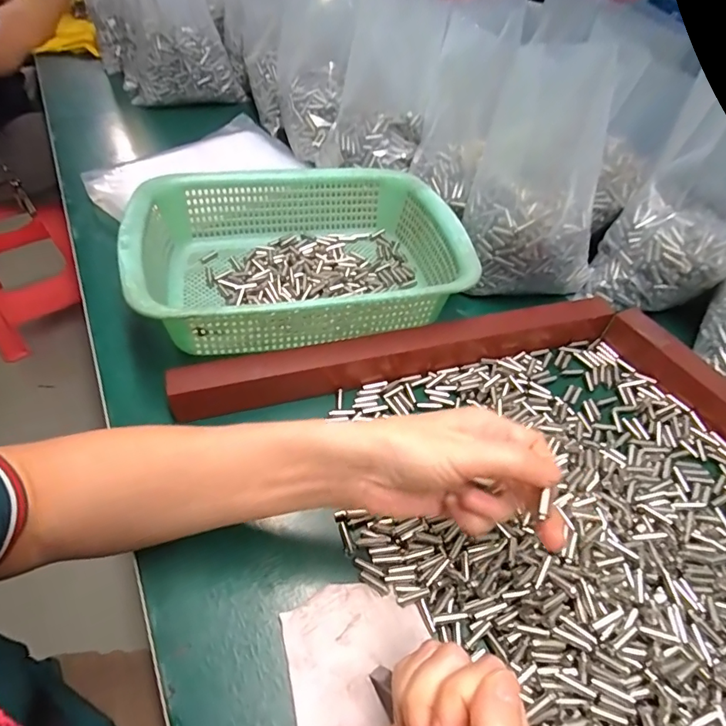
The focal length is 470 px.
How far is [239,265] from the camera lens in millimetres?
491

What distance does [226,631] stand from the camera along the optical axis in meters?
0.279

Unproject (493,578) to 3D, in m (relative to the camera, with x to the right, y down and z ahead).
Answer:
(0.083, 0.137, 0.297)

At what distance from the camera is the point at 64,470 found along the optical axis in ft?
0.843

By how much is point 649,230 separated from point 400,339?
0.273 metres

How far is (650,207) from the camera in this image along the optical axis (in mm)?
468

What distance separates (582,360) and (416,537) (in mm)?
246

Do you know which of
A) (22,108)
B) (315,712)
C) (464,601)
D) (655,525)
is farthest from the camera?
(22,108)

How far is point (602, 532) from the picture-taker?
0.310 metres

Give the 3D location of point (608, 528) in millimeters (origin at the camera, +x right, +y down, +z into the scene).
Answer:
(165, 111, 315)

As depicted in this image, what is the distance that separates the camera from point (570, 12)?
1.661 ft

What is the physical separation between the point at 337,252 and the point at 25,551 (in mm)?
378

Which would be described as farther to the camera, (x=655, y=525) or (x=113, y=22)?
(x=113, y=22)

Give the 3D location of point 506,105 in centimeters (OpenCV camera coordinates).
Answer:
(12.9, -23.1, 42.1)

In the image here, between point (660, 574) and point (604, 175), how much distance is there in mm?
402

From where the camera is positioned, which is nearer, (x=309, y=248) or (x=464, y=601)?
(x=464, y=601)

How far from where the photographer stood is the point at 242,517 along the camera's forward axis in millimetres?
269

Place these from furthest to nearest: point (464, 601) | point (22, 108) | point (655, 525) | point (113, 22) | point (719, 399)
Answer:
point (22, 108), point (113, 22), point (719, 399), point (655, 525), point (464, 601)

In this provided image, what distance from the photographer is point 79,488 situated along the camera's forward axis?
9.91 inches

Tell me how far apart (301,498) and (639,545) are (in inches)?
8.82

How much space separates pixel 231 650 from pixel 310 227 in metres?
0.421

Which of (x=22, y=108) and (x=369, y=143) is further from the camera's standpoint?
(x=22, y=108)

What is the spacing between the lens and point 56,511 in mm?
254
